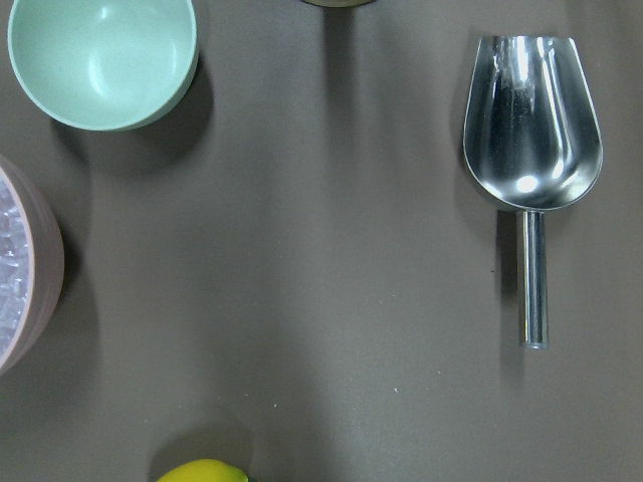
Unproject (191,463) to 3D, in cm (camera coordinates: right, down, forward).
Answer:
(-10.0, 17.1, 35.3)

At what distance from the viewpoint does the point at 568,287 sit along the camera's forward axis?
0.364 metres

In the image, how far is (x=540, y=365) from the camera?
14.35 inches

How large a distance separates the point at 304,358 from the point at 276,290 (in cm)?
5.9

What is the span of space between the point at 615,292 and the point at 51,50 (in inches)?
18.50

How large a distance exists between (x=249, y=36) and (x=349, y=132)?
11.1 cm

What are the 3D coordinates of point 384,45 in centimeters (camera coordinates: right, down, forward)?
(4.9, -15.5, 37.0)

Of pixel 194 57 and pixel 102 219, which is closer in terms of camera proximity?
pixel 194 57

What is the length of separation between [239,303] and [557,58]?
305mm

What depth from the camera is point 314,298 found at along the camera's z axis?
37.1 centimetres

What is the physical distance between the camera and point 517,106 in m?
0.344

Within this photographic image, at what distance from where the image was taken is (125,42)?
1.223ft

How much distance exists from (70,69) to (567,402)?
0.466m

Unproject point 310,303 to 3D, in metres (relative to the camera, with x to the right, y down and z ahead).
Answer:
(-0.009, 0.051, 0.371)

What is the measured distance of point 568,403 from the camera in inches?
14.32

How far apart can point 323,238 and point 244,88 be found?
0.136 meters

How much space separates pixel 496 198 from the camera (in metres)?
0.326

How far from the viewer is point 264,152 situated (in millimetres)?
373

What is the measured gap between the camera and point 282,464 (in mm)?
371

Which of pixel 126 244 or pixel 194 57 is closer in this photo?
pixel 194 57
